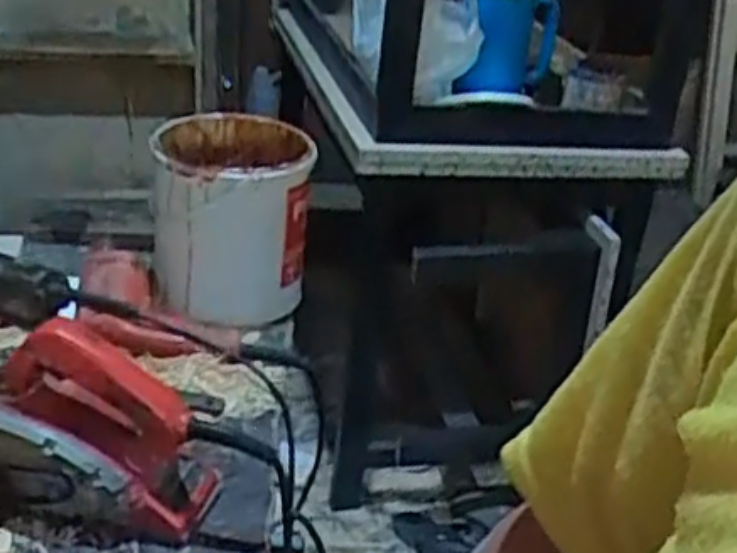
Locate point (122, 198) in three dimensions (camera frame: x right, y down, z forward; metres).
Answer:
(-0.572, -0.182, 2.361)

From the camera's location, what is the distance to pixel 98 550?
2.682 ft

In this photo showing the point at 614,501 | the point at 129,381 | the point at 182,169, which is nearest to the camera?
the point at 614,501

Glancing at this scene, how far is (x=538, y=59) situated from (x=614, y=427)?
1.395 metres

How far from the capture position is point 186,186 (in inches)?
40.86

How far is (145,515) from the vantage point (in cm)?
82.6

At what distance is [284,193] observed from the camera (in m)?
1.041

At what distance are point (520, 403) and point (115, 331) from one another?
44.71 inches

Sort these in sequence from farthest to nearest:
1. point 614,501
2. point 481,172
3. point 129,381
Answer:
1. point 481,172
2. point 129,381
3. point 614,501

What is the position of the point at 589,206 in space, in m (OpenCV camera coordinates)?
(0.373, -0.118, 1.712)

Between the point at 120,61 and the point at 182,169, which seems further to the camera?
the point at 120,61

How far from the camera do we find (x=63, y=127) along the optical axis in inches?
97.58

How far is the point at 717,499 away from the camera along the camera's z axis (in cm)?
23.3

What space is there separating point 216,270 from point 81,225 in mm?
1430

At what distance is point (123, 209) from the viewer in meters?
2.364

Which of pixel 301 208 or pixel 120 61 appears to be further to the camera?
pixel 120 61

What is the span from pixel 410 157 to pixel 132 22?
1.067m

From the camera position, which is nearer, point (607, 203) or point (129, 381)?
point (129, 381)

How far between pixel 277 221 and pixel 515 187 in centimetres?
66.8

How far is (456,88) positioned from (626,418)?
4.271 feet

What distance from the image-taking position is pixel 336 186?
184.5 centimetres

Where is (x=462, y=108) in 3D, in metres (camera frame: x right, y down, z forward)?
(0.151, -0.268, 1.622)

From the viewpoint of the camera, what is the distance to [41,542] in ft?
2.716
